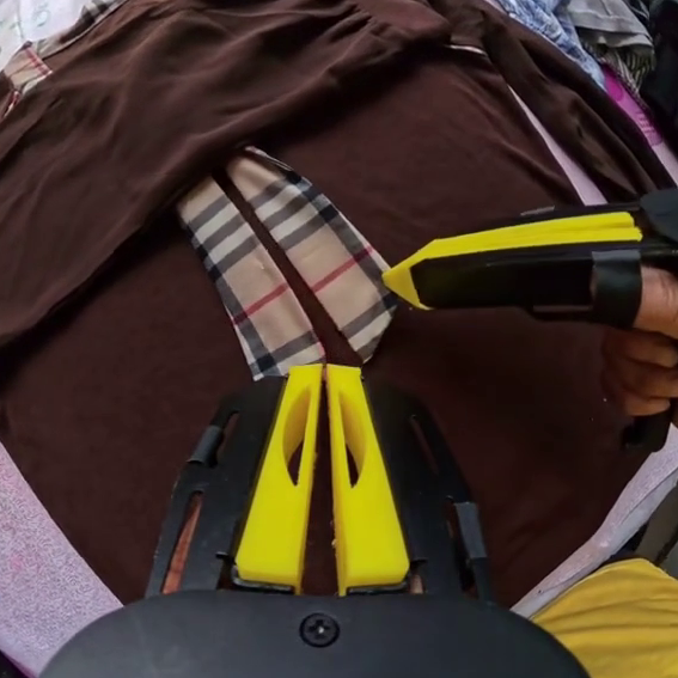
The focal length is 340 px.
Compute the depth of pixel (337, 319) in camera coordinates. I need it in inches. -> About 8.2 inches.
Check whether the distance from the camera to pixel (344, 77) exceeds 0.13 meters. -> Yep.
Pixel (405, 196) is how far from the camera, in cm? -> Looks like 22.7 centimeters.
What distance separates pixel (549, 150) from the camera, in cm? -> Around 24.6 centimeters.
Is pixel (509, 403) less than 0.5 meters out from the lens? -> Yep.
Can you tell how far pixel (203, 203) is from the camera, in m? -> Close to 0.199 meters.
